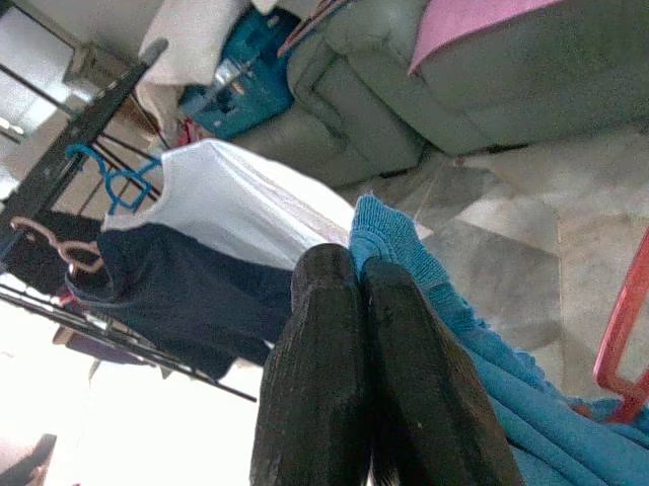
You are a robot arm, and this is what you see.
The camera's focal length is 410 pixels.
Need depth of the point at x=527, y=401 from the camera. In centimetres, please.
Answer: 10.4 cm
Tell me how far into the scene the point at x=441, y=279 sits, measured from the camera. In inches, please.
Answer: 4.6 in
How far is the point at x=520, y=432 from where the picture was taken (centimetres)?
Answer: 10.0 cm
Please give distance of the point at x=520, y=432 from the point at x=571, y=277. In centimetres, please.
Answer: 84.3 cm
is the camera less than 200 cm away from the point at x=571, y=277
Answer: yes
